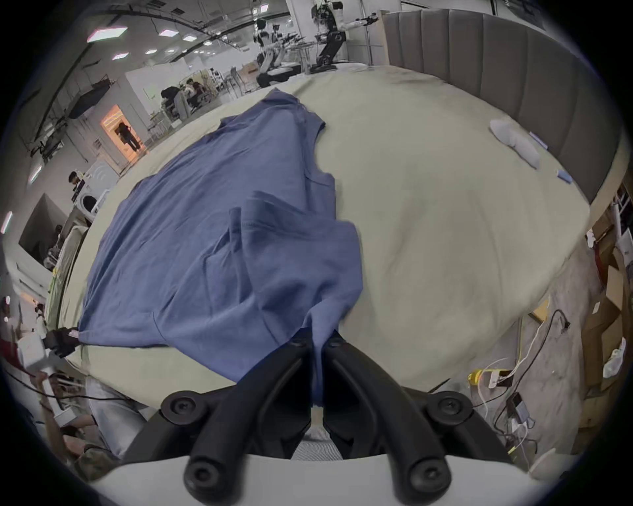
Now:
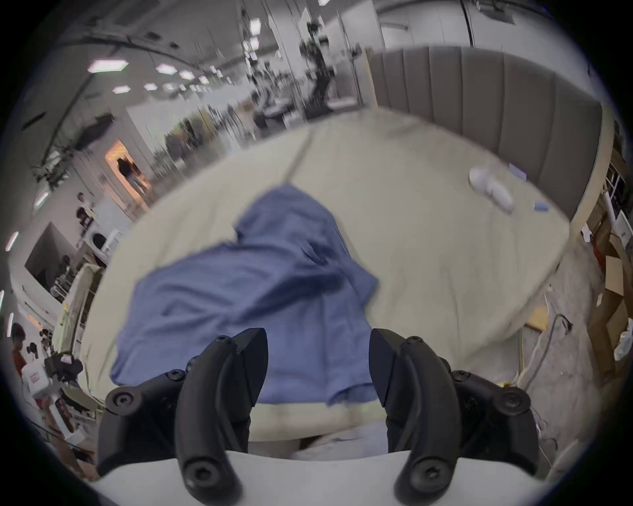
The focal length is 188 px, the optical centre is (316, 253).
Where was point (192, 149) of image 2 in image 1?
[191, 109]
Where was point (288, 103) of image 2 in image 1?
[295, 65]
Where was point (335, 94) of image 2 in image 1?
[345, 59]
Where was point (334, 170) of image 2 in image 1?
[335, 101]
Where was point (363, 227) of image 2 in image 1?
[364, 145]
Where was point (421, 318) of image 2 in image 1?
[449, 256]
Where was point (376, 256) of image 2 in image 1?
[381, 172]
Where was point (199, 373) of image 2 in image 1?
on the gripper
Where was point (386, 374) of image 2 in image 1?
on the gripper
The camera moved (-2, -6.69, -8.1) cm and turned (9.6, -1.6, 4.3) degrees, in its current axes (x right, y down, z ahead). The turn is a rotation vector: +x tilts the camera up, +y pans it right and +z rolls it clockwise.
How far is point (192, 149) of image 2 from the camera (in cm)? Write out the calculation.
In image 1: (191, 109)
Lens distortion: too large to triangulate
Depth ≈ 478.1 cm
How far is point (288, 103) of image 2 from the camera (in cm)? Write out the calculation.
In image 1: (295, 65)
Lens distortion: too large to triangulate
Depth ≈ 326.0 cm
